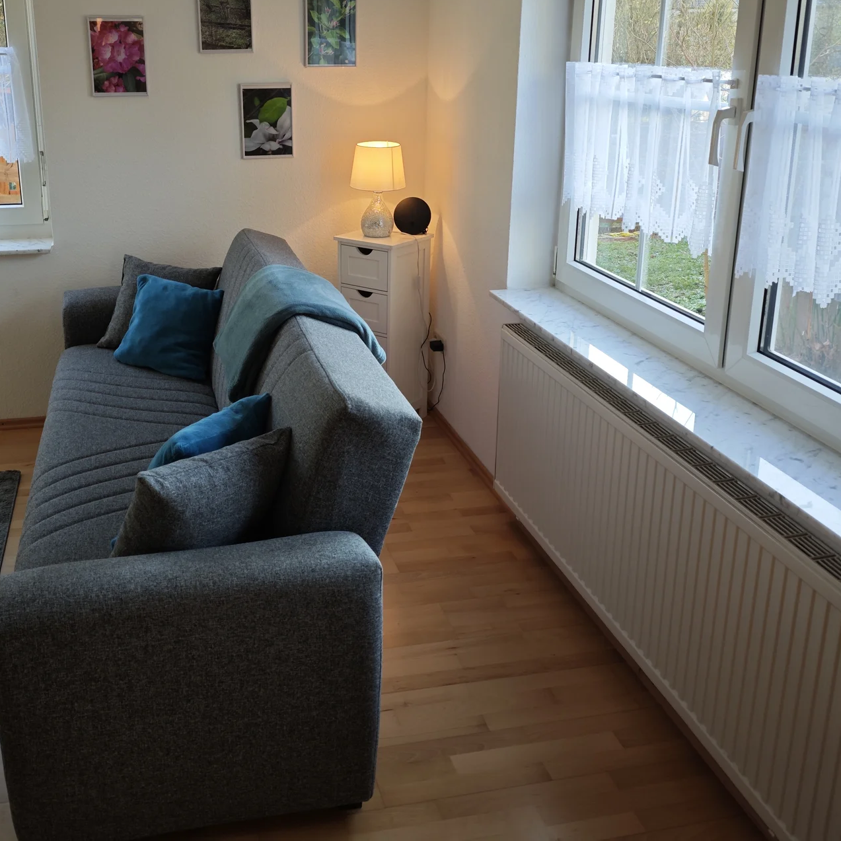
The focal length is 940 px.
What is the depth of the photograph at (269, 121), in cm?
390.2
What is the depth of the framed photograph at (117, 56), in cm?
372.3
